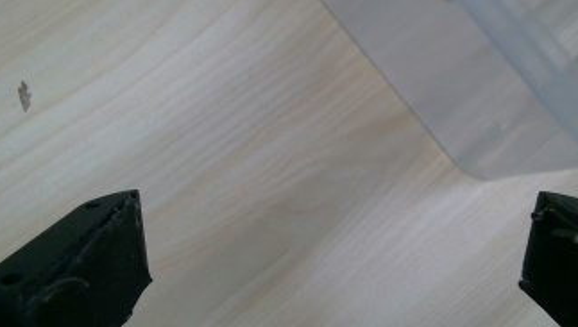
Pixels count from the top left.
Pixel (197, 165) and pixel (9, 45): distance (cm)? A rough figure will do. about 12 cm
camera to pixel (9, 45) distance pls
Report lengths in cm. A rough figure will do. about 21 cm
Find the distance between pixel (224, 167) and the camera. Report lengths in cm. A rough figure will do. about 21 cm
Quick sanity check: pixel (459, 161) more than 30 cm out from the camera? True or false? false
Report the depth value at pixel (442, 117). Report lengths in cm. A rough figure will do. about 20 cm
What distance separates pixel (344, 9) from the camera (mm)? about 216 mm
